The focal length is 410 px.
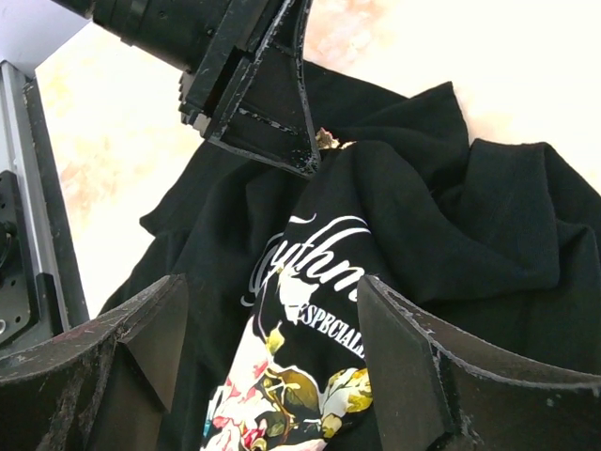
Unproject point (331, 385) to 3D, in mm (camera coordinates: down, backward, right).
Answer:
(83, -211, 16)

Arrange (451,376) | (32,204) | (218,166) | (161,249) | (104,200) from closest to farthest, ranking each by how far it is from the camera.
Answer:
(451,376) < (161,249) < (218,166) < (104,200) < (32,204)

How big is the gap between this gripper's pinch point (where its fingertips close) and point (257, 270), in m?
0.101

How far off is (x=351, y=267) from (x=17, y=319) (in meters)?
0.323

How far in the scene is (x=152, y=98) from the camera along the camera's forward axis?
407mm

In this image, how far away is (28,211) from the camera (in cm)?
41.1

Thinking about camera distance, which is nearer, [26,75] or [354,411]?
[354,411]

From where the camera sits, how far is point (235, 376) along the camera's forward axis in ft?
0.699

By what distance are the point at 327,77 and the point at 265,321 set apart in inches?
8.38

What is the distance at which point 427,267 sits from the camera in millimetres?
201

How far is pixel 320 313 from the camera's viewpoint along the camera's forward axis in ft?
0.686

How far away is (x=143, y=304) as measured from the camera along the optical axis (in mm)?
107

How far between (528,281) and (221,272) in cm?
16.2

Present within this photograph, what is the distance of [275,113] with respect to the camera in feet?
0.772

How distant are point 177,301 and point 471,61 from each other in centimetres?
27.0

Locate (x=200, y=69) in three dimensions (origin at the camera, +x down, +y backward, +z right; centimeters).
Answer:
(-7.7, -19.8, -5.0)

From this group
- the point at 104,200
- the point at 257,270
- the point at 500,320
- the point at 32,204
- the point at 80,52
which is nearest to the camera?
the point at 500,320

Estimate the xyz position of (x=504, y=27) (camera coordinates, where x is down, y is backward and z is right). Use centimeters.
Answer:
(-14.2, -29.7, 14.6)

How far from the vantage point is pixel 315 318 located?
0.685ft

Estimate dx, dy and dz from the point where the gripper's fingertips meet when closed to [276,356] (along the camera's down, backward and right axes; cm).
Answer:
(4.6, -6.0, -0.1)

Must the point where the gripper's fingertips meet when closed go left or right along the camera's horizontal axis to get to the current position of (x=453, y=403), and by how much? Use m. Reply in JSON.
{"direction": "right", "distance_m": 0.038}

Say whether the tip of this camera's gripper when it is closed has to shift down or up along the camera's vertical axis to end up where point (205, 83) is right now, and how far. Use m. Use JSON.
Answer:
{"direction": "up", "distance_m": 0.093}

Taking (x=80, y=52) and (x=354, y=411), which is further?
(x=80, y=52)

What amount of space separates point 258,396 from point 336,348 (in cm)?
4.7

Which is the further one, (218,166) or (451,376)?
(218,166)

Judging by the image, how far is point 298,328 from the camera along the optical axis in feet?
0.685

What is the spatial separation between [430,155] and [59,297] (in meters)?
0.345
